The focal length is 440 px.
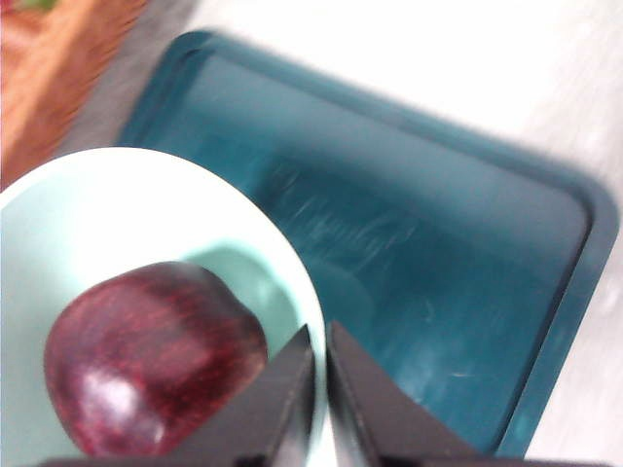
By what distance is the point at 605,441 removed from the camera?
20.3 centimetres

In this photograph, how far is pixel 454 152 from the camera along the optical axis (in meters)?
0.23

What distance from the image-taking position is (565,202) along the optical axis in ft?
0.72

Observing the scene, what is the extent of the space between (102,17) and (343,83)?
0.451ft

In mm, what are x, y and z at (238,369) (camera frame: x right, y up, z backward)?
(-23, -40, -128)

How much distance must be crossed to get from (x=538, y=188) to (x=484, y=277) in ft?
0.17

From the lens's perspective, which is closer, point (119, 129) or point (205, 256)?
point (205, 256)

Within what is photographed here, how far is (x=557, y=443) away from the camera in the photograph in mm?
206

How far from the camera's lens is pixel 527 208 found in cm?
22.2

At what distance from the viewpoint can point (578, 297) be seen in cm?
20.9

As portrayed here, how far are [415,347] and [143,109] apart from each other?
20.6cm

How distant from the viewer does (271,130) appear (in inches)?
9.86

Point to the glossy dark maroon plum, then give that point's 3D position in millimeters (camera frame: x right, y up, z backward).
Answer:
[151,361], at (-44, -34, -117)

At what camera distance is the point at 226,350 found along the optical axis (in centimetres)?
12.6

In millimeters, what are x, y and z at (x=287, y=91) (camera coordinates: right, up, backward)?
(-18, 81, -253)

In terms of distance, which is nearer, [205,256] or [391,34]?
[205,256]

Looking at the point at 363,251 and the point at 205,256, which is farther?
the point at 363,251

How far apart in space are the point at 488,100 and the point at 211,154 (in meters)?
0.16
